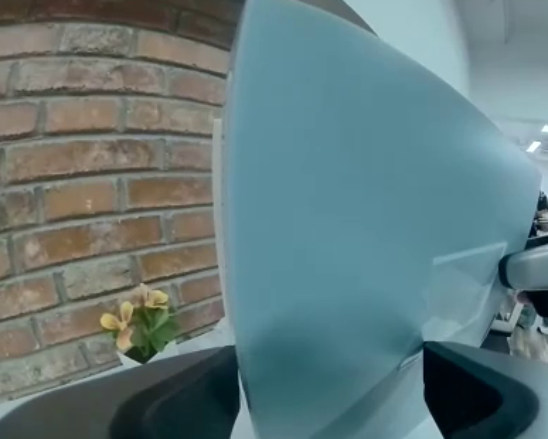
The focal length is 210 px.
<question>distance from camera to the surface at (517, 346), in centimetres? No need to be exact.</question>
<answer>Roughly 77 cm from the viewpoint.</answer>
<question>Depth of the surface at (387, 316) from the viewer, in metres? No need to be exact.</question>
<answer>Roughly 0.06 m.</answer>
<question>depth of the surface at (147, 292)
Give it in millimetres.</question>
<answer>Approximately 276 mm.</answer>
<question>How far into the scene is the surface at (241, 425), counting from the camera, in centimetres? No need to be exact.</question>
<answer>Depth: 20 cm.</answer>
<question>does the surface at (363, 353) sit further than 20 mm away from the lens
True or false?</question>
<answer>True</answer>
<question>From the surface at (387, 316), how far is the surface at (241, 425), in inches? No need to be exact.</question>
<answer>roughly 11 in</answer>
